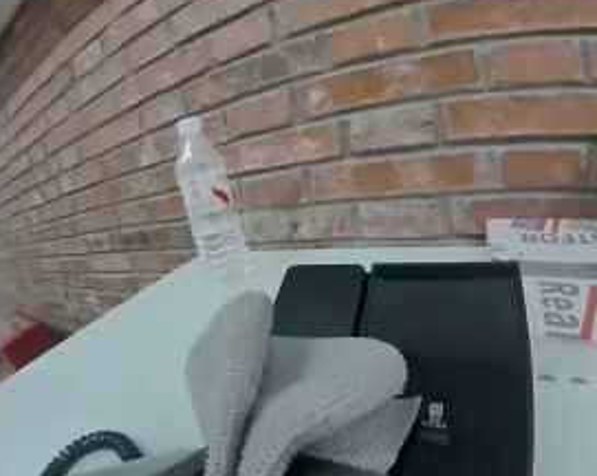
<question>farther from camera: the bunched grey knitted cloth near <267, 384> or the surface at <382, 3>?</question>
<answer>the surface at <382, 3></answer>
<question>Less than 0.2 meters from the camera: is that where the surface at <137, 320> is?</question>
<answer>nope</answer>
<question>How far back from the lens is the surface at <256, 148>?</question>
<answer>approximately 0.515 meters</answer>
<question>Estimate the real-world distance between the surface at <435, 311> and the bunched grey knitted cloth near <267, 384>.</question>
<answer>approximately 0.084 meters</answer>
